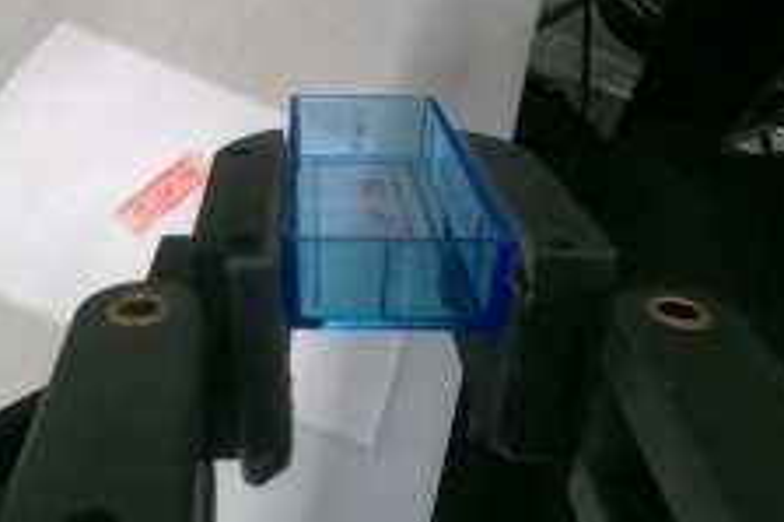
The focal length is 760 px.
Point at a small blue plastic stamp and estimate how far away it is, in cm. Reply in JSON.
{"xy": [400, 243], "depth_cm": 8.7}
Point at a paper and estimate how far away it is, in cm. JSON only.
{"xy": [99, 117], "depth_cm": 24.9}
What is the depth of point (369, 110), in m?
0.119
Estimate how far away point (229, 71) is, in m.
0.274
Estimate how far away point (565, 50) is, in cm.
126.3
